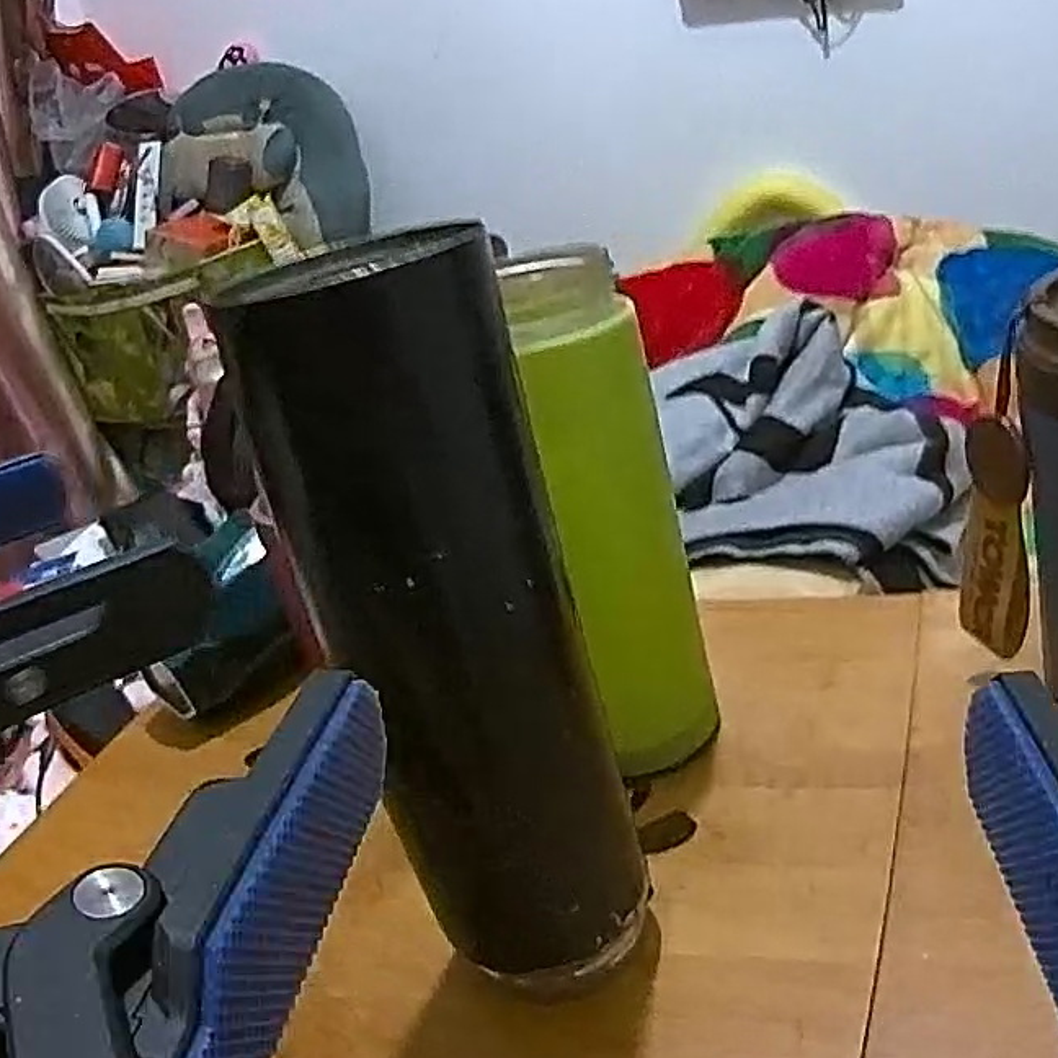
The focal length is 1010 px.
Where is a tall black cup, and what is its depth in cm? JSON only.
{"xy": [364, 360], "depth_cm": 18.7}
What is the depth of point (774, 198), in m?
1.93
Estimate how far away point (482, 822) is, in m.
0.23
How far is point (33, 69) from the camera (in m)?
1.92
